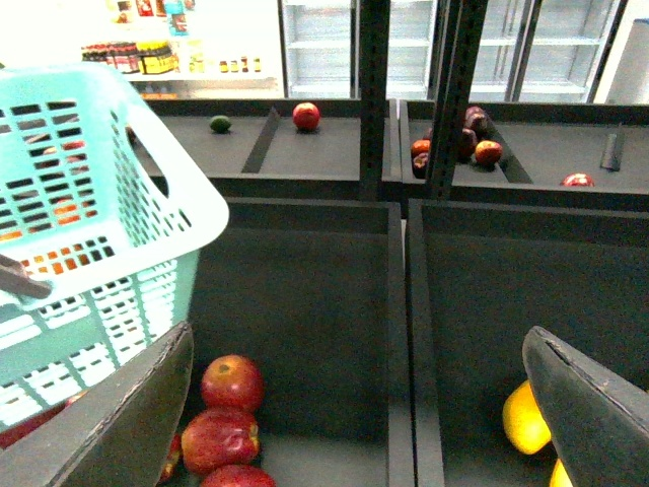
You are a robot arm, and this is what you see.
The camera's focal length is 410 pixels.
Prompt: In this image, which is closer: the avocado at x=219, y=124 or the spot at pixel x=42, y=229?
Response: The spot at pixel x=42, y=229

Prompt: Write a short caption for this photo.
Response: A robot gripper reaches over dark produce bins beside a pale mint basket.

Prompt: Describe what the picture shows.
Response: A gripper's view of dark, divided store bins holding scattered red and yellow fruit, with a pale mint perforated basket on the left and shelves of bottles and empty glass-doored cases in the background.

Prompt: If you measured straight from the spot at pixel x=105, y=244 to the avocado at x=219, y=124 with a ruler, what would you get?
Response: 1012 mm

